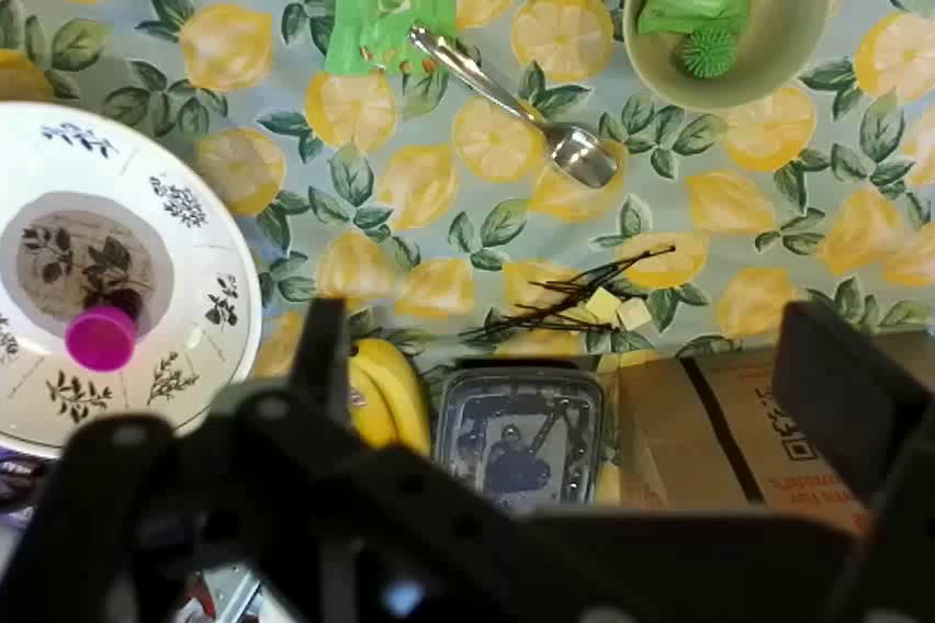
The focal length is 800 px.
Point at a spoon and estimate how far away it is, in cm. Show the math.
Location: (506, 100)
Opposite edges: (419, 26), (610, 179)
Size in pixels = sqrt((610 - 419)^2 + (179 - 26)^2) = 245 px
Real size: about 20.0 cm
Depth = focal length * real size / size in pixels = 800 * 20.0 / 245 = 65.3 cm
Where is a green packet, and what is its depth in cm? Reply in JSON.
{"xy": [393, 11], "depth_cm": 60.1}
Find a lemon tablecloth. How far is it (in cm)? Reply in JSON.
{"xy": [907, 172], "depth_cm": 68.8}
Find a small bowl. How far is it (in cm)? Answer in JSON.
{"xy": [785, 29], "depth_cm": 60.1}
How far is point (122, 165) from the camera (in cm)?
63.7
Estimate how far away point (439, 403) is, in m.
0.77
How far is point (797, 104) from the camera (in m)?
0.66
